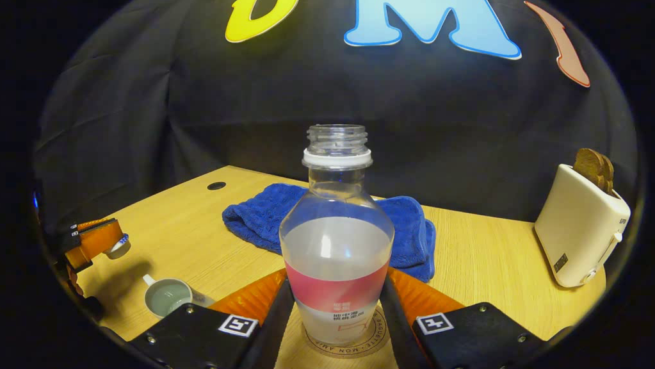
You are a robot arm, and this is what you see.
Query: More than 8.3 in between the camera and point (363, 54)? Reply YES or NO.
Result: YES
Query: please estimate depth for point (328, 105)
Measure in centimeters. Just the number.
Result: 38.3
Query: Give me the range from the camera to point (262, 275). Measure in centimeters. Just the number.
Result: 21.9
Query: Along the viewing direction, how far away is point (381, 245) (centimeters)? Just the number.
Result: 8.3
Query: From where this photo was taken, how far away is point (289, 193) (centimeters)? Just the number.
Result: 36.1
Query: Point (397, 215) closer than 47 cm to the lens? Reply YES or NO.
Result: YES
